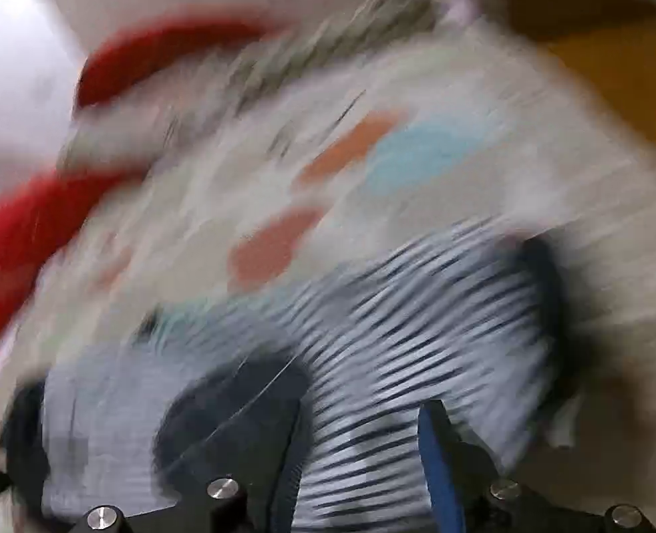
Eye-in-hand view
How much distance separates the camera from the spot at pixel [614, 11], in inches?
71.8
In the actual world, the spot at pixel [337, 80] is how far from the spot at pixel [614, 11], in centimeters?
264.2
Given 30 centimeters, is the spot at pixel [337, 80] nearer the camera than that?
no
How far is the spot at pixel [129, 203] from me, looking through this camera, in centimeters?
69.0
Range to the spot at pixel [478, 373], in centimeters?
12.3
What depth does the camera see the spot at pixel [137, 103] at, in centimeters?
78.1
